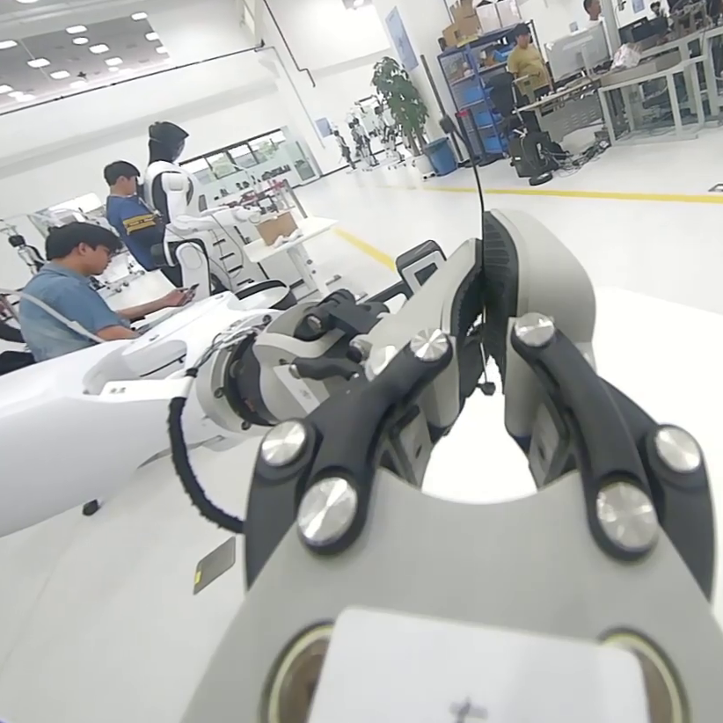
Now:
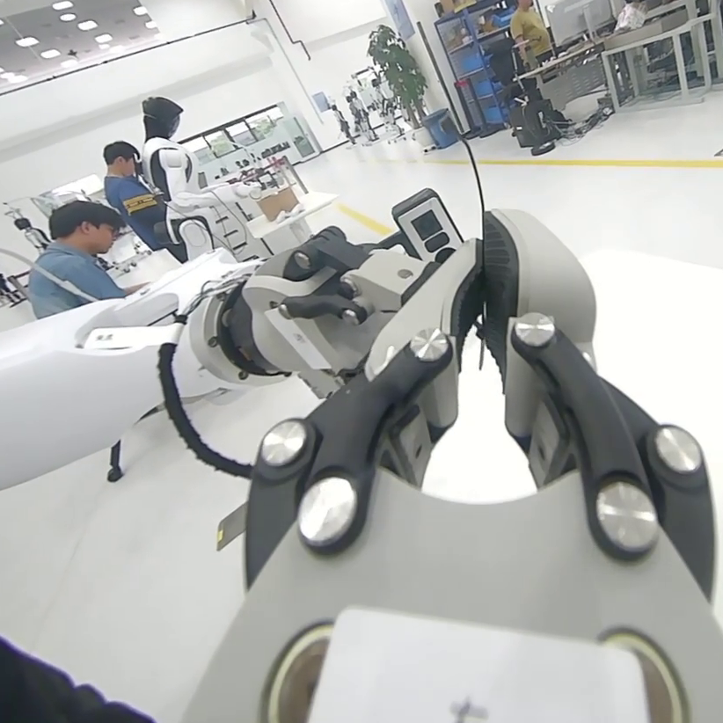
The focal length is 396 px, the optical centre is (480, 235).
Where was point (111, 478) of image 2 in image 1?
[86, 512]
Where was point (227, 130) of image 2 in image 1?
[229, 152]
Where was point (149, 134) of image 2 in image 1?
[153, 157]
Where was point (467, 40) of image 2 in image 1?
[468, 73]
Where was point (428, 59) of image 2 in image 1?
[430, 90]
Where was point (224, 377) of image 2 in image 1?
[227, 426]
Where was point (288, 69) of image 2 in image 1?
[292, 95]
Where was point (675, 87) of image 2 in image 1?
[669, 123]
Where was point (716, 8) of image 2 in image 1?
[708, 50]
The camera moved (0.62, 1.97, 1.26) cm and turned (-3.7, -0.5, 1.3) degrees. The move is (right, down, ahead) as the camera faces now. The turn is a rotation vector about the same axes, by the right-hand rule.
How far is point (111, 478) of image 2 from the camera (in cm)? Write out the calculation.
In image 1: (86, 512)
Lens distortion: small
With the camera's turn undone = (86, 512) rotated by (3.7, 0.5, -1.3) degrees = (115, 482)
Disparity in x = 115 − 111 = 4 px, too small to triangulate
Estimated depth ≈ 181.3 cm
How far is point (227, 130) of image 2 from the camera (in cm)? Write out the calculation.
In image 1: (229, 152)
Lens distortion: small
With the camera's turn undone = (229, 152) rotated by (3.7, 0.5, -1.3) degrees = (228, 131)
Disparity in x = 228 − 227 = 1 px, too small to triangulate
Estimated depth ≈ 571.2 cm
